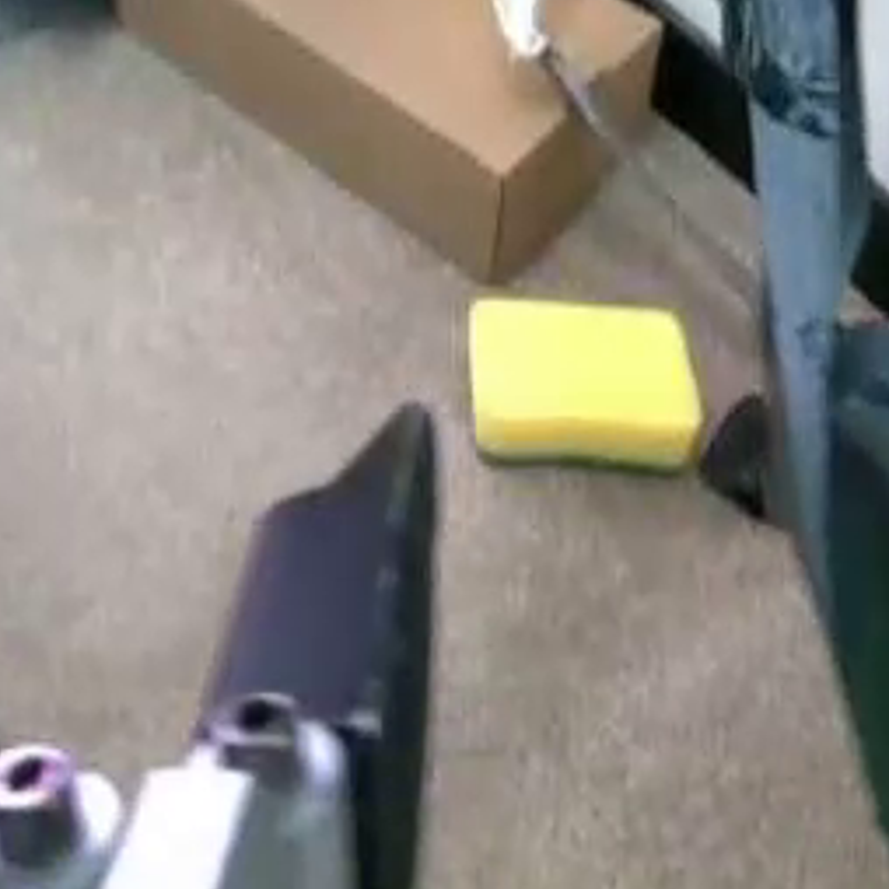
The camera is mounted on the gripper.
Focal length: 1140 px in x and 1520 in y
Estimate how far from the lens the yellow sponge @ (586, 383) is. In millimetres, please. approximately 562 millimetres
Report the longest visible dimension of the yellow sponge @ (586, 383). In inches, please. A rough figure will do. approximately 4 inches
